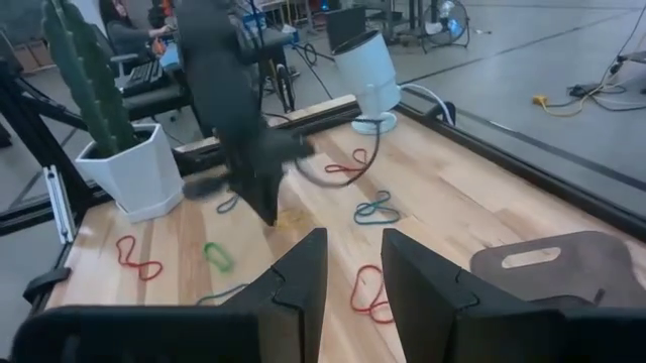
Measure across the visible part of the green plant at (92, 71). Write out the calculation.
Real size ~ 6.6 cm
Opposite edges: (67, 83), (108, 64)
Size in pixels = sqrt((108 - 67)**2 + (83 - 64)**2) = 45 px
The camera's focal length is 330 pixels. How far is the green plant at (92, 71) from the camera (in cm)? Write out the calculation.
Depth = focal length * real size / size in pixels = 330 * 6.6 / 45 = 48.4 cm
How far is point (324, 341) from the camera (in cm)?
34.8
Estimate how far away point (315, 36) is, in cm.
468.4
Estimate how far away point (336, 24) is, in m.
3.77
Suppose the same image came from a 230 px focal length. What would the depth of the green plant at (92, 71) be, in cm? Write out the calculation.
Depth = focal length * real size / size in pixels = 230 * 6.6 / 45 = 33.7 cm
